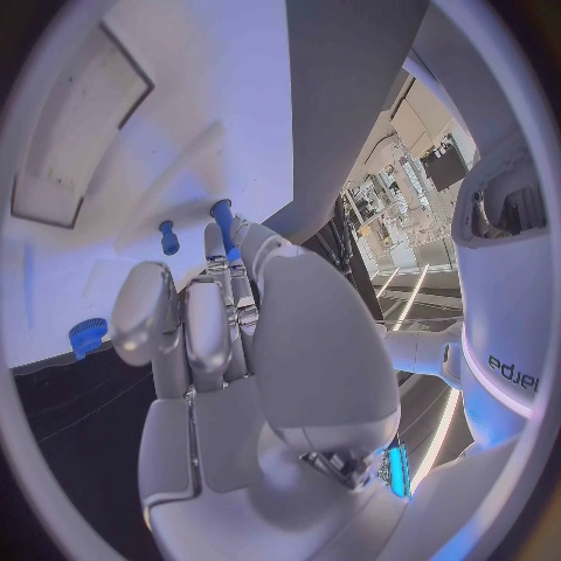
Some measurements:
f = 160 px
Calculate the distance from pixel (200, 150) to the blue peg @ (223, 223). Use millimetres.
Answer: 53 mm
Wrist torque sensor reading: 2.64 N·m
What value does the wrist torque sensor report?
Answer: 2.64 N·m
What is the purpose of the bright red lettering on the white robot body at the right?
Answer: The lettering is dark, not red.
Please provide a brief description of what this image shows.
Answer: A grey robotic hand reaches towards a small blue object near a pale surface, with part of a white robot and a cluttered, brightly lit area visible to the right.
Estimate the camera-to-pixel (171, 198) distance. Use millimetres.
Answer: 90 mm
